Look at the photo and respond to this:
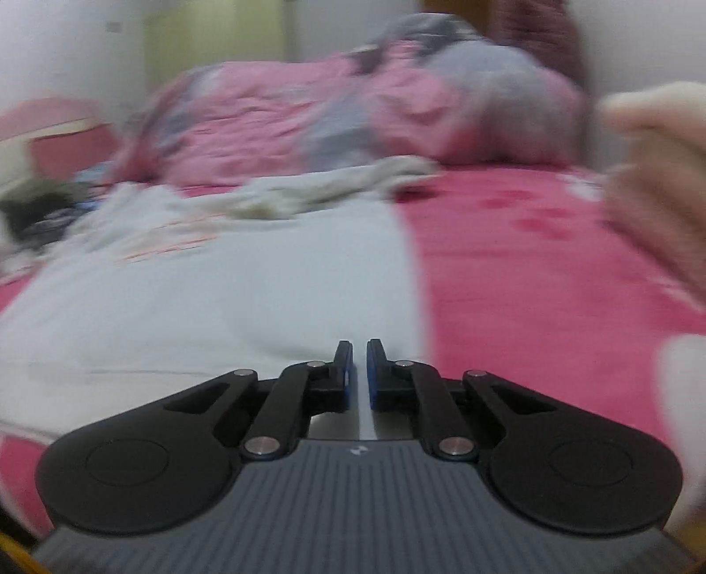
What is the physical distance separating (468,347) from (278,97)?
0.884 metres

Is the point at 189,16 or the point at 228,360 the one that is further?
the point at 189,16

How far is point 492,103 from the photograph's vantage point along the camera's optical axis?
0.503 meters

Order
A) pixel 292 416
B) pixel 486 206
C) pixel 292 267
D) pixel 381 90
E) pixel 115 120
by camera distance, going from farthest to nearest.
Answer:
pixel 115 120 → pixel 381 90 → pixel 486 206 → pixel 292 267 → pixel 292 416

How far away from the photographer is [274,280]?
0.711ft

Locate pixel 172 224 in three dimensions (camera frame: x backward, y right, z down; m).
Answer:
(-0.449, -0.290, -0.075)

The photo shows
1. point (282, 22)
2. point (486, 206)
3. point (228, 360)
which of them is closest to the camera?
point (228, 360)

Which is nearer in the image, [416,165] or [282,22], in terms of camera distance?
[416,165]

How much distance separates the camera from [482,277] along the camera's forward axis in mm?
232

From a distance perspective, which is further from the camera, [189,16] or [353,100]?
[189,16]

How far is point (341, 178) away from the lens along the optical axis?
0.428m

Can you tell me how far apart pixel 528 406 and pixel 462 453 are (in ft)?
0.090

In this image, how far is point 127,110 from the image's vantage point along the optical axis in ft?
5.148

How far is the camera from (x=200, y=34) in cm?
163.0

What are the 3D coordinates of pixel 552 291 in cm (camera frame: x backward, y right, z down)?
(-20.6, 13.8, 1.3)

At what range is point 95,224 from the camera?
0.442 meters

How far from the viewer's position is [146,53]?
163.1cm

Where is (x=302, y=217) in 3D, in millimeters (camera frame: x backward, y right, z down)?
(-373, -65, -65)

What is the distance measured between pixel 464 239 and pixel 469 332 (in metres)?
0.146

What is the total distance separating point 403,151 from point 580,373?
1.612ft

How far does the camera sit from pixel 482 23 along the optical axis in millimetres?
1833

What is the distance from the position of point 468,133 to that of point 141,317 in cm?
56.6

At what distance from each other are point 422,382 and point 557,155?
67.2 centimetres
